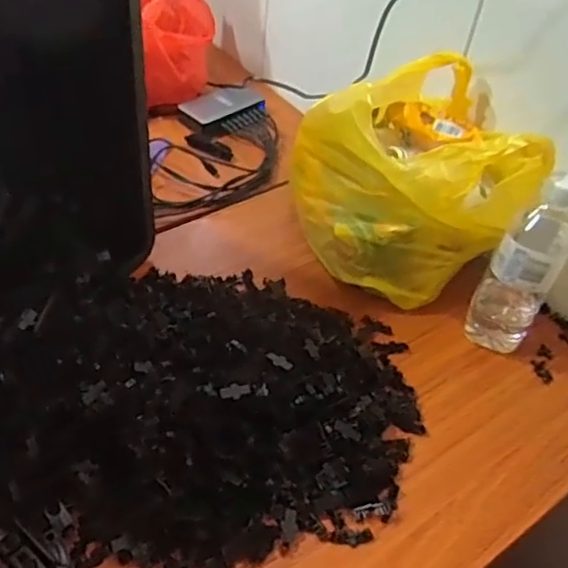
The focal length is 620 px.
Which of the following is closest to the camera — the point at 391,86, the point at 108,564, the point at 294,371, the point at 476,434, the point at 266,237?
the point at 108,564

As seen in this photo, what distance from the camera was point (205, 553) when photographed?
507 millimetres

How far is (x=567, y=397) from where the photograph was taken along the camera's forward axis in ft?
2.130

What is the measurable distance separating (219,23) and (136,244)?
66.0 centimetres

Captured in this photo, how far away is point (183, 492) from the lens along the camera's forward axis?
513 millimetres

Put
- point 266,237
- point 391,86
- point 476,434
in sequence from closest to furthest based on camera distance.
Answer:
1. point 476,434
2. point 391,86
3. point 266,237

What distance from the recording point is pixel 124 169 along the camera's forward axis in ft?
2.189

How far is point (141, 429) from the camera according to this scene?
0.523 metres

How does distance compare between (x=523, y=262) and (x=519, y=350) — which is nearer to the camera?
(x=523, y=262)

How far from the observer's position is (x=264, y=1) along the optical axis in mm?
1032

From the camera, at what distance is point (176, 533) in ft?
1.668

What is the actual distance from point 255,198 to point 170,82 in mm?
284

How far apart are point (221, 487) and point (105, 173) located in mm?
359

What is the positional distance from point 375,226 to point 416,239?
45 millimetres

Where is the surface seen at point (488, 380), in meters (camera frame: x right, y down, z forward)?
(0.218, 0.102, 0.676)

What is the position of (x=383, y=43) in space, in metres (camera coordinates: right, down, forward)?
(0.113, -0.273, 0.693)

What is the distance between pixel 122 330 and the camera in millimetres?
596

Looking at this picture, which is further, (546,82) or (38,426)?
(546,82)

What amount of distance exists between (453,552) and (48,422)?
1.175 ft

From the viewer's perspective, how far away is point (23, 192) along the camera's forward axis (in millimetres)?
660

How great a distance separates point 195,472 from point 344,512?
13.4 centimetres

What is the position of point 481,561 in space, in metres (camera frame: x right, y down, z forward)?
(0.162, 0.228, 0.527)

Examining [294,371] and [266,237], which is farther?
[266,237]
